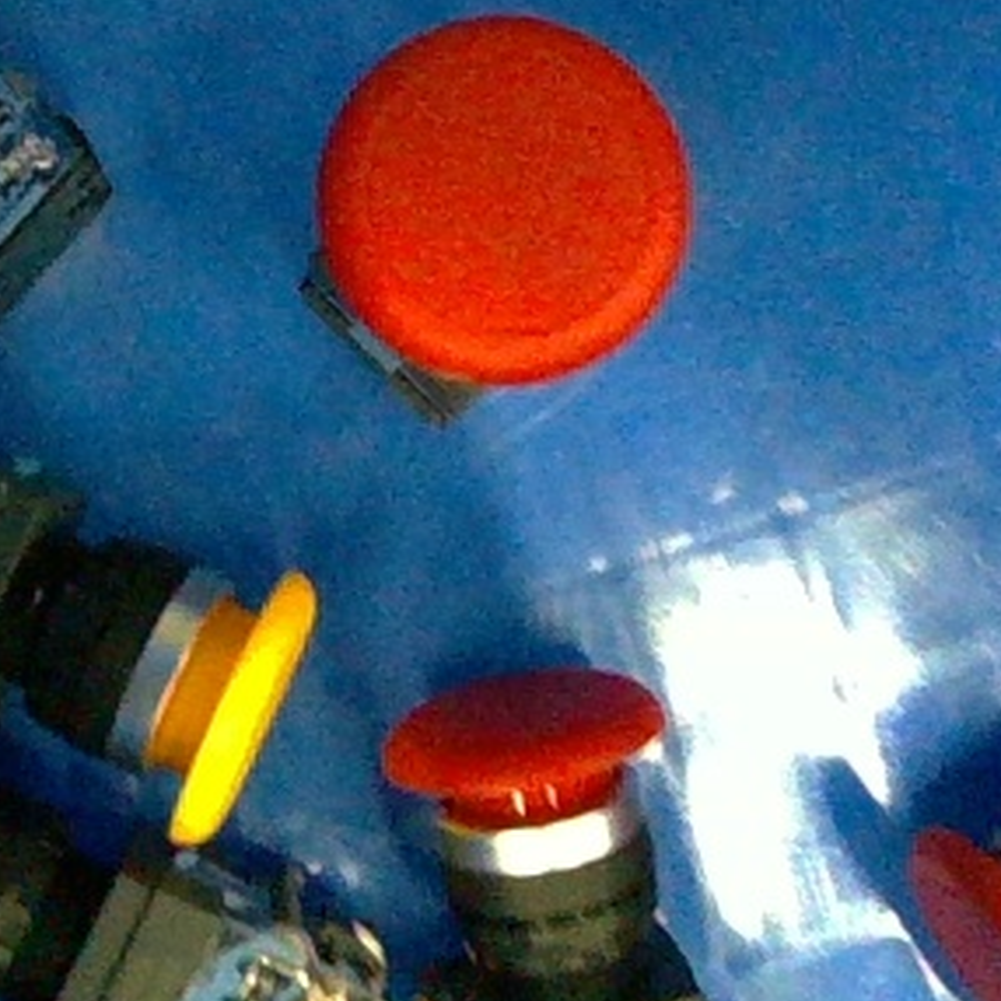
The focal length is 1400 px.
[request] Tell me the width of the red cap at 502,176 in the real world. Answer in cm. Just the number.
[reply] 3.6
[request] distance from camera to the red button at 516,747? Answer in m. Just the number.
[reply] 0.172
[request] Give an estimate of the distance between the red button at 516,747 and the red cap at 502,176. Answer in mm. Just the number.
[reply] 75
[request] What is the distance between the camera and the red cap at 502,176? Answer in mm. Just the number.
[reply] 138
